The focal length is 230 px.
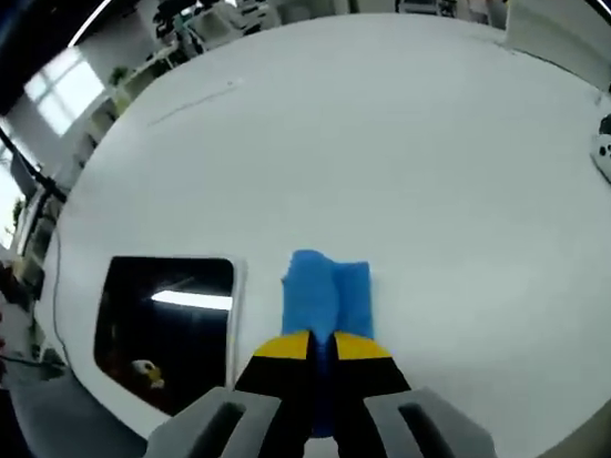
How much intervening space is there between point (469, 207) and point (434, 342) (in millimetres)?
117

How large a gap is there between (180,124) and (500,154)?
0.525 metres

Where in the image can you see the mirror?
(170, 328)

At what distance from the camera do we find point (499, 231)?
0.149 meters

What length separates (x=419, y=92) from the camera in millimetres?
261

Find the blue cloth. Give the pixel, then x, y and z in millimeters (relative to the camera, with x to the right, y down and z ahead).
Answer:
(326, 293), at (11, 33, 115)

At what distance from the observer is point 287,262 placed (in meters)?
0.185

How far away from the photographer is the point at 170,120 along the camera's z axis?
1.389 feet

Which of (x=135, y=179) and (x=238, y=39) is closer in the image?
(x=135, y=179)

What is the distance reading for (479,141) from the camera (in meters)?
0.197

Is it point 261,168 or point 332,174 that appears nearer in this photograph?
point 332,174

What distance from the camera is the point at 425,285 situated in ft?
0.488

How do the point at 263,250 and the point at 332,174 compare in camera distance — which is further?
the point at 332,174

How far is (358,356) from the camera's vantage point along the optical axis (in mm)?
83

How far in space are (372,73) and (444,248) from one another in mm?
310

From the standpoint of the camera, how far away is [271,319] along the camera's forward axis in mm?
165

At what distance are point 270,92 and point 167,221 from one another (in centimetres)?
26.4

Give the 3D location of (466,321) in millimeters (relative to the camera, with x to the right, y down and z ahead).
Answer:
(113, 65, 127)

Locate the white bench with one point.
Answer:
(408, 145)

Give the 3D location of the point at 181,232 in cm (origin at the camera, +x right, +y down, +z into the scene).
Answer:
(-13.8, 0.4, 23.3)
